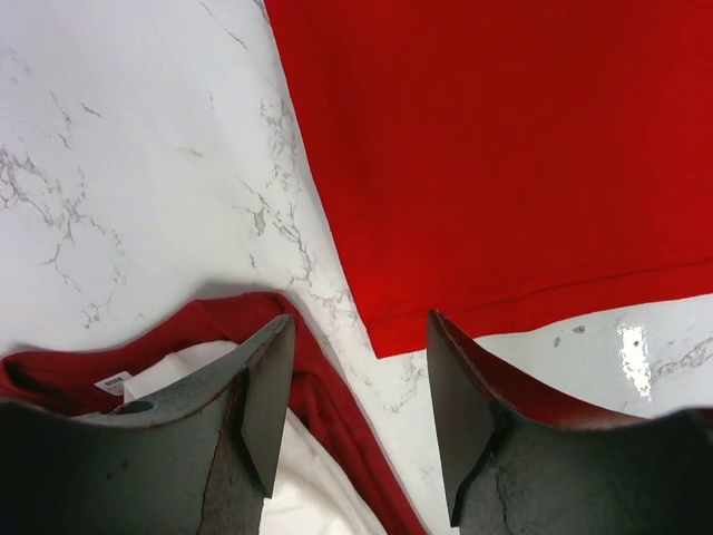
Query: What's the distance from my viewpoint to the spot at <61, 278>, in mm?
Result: around 228 millimetres
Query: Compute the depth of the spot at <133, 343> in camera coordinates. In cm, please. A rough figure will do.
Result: around 24 centimetres
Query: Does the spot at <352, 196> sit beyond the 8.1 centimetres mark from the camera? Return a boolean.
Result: true
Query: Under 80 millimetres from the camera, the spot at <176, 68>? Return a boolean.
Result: false
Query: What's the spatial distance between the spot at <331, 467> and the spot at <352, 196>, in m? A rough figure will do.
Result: around 0.14 metres
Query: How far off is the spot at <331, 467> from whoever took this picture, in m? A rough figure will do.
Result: around 0.23 metres
